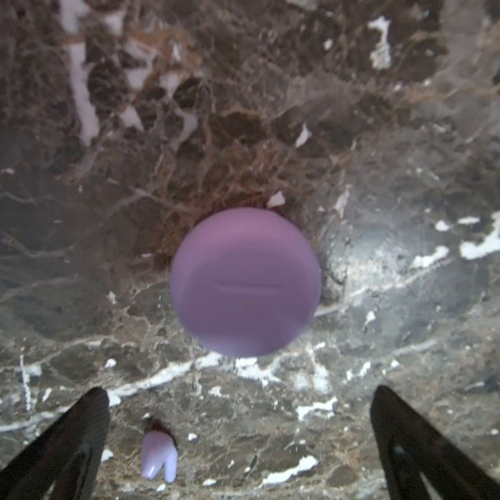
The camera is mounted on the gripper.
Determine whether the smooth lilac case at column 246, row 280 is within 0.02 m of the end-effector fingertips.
no

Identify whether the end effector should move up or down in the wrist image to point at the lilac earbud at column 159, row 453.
down

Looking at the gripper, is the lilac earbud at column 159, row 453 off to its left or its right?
left

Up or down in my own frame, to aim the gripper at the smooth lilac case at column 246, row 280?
up

